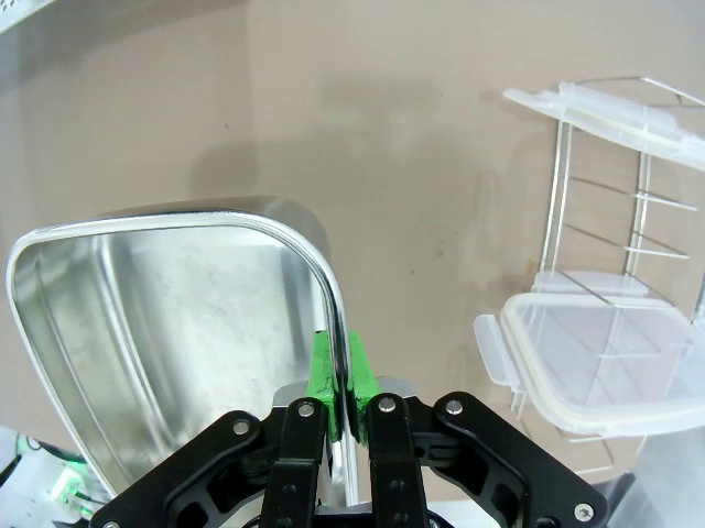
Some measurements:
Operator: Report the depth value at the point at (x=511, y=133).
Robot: 28.2 cm
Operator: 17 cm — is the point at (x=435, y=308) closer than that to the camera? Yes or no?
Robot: no
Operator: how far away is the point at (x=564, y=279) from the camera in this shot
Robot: 31.5 cm
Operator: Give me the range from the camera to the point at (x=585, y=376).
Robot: 22.3 cm
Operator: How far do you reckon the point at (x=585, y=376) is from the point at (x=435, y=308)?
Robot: 13.9 cm
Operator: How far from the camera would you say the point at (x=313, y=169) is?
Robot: 29.9 cm
